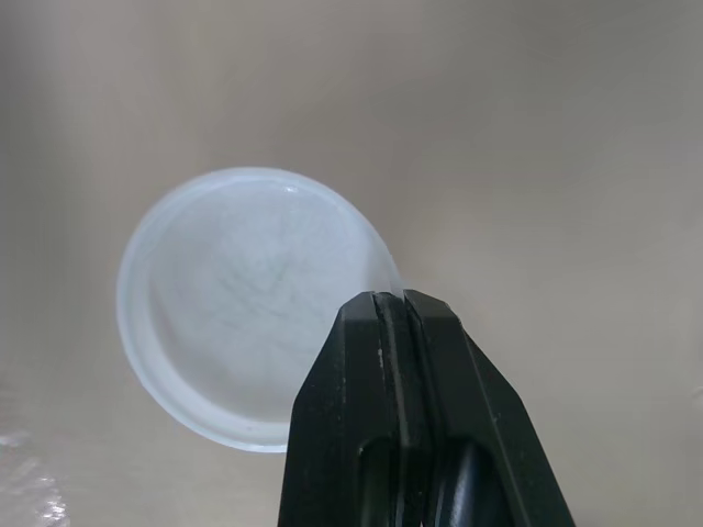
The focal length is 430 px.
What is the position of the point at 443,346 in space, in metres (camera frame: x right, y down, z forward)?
(0.014, 0.013, 0.068)

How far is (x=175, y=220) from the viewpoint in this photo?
4.16 inches

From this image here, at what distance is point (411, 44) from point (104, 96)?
0.09 meters

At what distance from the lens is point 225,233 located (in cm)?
10.6

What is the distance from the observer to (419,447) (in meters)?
0.06

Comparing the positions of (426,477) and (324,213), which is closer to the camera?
(426,477)

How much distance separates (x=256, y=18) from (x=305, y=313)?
86 mm

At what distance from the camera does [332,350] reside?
2.72 inches

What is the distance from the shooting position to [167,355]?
10.6cm

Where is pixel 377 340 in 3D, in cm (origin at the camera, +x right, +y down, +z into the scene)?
(0.4, 1.2, 7.0)

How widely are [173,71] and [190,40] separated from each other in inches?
0.42

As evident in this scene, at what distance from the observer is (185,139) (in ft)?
0.39

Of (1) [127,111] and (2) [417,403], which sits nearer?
(2) [417,403]

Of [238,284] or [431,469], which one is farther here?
[238,284]

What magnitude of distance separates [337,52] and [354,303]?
8.1 cm

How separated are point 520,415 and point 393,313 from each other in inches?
1.09

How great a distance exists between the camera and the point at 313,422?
5.9cm

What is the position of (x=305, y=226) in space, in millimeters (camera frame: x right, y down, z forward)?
(-12, -10, 108)

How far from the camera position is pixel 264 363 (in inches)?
4.32

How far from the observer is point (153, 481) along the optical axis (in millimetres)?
122

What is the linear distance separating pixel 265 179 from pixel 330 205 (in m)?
0.02
